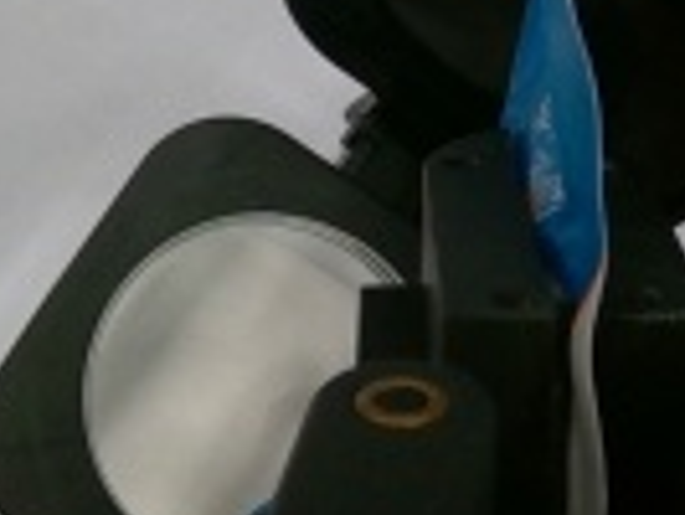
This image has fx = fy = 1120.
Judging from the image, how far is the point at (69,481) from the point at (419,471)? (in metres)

~0.111 metres

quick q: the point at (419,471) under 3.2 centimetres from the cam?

no

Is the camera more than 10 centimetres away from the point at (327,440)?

no

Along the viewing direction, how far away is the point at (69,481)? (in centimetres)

~17.0 centimetres

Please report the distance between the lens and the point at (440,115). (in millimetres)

~175 millimetres

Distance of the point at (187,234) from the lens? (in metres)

~0.180 metres

